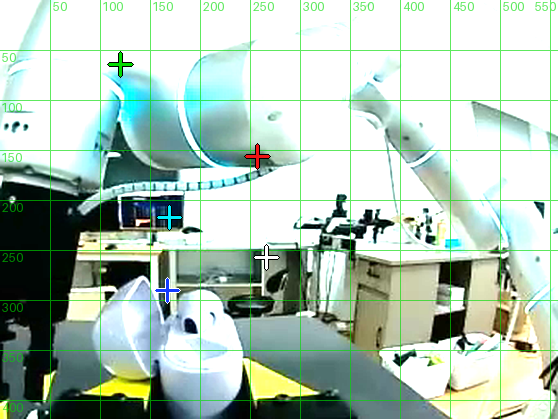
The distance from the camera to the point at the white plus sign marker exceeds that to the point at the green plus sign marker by 2.59 metres.
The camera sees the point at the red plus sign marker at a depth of 0.25 metres.
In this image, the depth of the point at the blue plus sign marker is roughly 2.54 metres.
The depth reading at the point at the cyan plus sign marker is 2.69 metres.
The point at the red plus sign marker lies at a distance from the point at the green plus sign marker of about 0.12 metres.
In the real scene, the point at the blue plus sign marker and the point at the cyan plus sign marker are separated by 0.60 metres, point to point.
